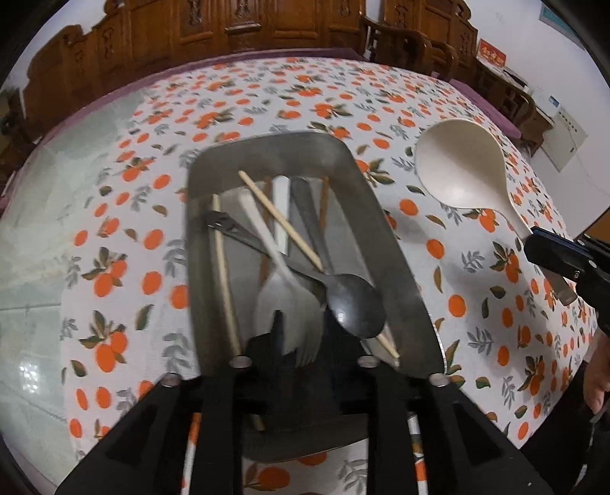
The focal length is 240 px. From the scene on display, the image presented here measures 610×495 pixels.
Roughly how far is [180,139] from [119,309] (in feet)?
0.721

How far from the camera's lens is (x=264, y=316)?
0.145m

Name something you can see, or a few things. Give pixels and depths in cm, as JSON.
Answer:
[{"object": "dark metal spoon", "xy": [354, 304], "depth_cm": 15.4}, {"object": "white plastic fork", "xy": [283, 293], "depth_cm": 15.2}, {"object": "ladle", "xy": [461, 163], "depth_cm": 10.5}, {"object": "metal tray", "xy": [266, 152], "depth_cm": 18.2}]

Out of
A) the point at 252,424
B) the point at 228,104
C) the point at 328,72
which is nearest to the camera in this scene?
the point at 252,424

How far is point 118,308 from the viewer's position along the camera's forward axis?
0.150 m

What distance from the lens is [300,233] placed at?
0.189 m

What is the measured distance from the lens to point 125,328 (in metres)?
0.144

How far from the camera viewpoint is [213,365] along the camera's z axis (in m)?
0.110

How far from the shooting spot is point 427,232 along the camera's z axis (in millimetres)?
203

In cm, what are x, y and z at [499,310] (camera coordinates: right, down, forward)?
(19.7, 5.2, 17.2)

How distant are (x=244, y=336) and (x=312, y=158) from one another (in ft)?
0.514

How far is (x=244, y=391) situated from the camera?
0.068 meters

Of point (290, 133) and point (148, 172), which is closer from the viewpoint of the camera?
point (290, 133)

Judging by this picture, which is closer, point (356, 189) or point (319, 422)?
point (319, 422)

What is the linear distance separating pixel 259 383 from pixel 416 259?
16.8 centimetres

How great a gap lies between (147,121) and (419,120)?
45.2cm

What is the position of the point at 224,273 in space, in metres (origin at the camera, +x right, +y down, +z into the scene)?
(-0.059, 0.011, 0.168)

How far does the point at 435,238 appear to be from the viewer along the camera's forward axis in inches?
7.89
